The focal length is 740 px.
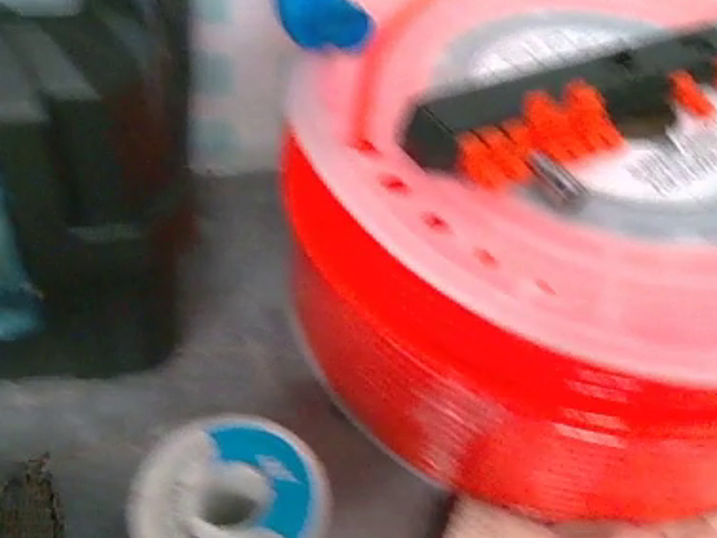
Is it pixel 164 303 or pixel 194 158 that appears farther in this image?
pixel 194 158

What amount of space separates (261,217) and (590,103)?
214 mm

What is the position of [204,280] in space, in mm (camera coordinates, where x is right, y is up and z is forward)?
(-84, -7, 414)

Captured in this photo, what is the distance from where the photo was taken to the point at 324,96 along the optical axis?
1.066ft

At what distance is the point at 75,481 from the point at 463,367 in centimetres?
17.7

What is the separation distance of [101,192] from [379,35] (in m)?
0.154

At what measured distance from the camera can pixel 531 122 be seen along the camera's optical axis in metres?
0.305

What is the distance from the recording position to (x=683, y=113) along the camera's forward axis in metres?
0.349

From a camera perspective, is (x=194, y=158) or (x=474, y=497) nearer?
(x=474, y=497)

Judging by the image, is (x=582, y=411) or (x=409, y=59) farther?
(x=409, y=59)

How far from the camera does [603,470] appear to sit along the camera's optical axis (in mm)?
291

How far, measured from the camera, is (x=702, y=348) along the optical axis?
250 mm

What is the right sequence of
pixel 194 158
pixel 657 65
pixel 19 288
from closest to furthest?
1. pixel 19 288
2. pixel 657 65
3. pixel 194 158

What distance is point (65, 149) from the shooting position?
253mm

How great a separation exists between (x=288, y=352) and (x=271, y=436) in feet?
0.343

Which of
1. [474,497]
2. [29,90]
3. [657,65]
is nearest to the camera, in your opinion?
[29,90]

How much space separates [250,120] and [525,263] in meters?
0.285

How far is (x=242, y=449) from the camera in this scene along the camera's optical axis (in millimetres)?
278

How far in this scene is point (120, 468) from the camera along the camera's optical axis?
0.335 m

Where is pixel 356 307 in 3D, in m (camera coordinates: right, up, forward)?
(-0.001, -0.016, 0.298)

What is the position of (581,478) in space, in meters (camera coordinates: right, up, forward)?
(0.087, -0.083, 0.296)

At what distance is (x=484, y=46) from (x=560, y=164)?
9.9 centimetres

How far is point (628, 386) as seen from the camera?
0.250 m
